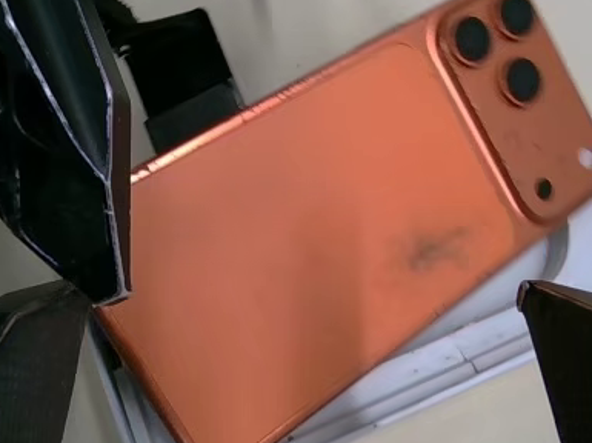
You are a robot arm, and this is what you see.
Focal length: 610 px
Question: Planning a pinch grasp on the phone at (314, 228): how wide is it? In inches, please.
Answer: 3

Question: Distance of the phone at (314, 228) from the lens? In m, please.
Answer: 0.16

